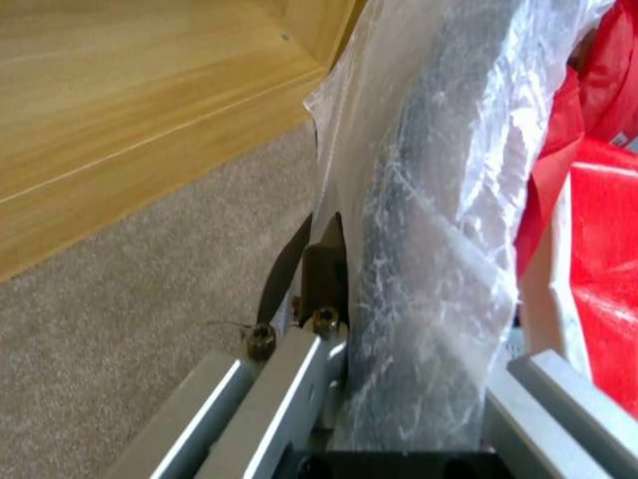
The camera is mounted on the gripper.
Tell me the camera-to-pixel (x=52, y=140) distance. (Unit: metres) 0.334 meters
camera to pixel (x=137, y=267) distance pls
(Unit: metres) 0.393 meters
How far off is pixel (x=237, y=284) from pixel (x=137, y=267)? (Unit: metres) 0.122 meters
